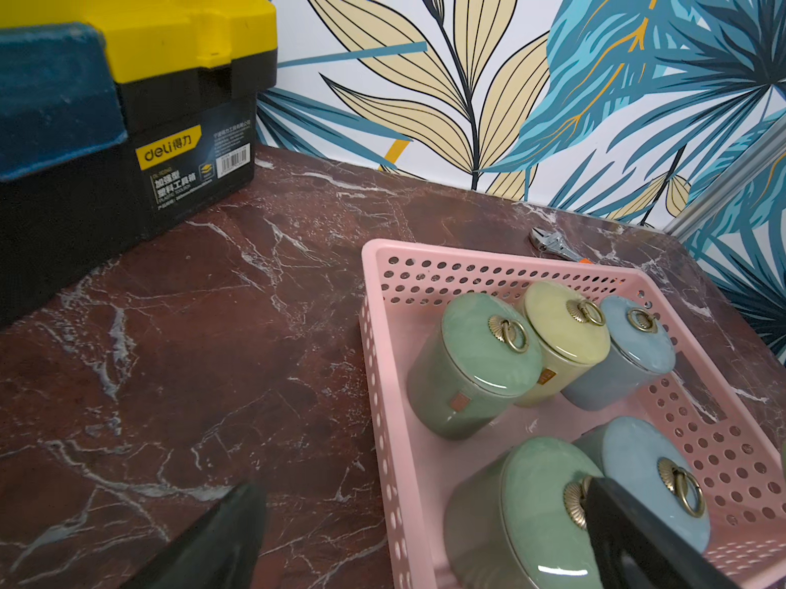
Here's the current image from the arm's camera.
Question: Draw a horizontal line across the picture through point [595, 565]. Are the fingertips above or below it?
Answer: Above.

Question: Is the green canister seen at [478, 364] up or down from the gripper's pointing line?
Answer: Down.

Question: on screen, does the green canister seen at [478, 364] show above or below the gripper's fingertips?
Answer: Above.

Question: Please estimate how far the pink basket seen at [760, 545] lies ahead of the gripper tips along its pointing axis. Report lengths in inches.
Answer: 3.7 inches.

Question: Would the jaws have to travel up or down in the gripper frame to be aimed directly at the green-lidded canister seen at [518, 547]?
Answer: Down.

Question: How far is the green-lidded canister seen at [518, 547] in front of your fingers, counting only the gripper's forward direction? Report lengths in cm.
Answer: 3.6 centimeters.

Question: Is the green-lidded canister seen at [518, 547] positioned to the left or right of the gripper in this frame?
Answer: Right.

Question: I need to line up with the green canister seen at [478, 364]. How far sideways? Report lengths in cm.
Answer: Right 3.4 centimeters.

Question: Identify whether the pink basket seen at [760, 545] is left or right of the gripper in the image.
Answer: Right.

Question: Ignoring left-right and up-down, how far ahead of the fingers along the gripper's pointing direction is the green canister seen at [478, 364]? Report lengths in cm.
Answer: 11.7 centimeters.

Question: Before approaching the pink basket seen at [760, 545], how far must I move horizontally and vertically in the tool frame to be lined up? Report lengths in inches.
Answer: Right 10.4 inches, then down 7.6 inches.

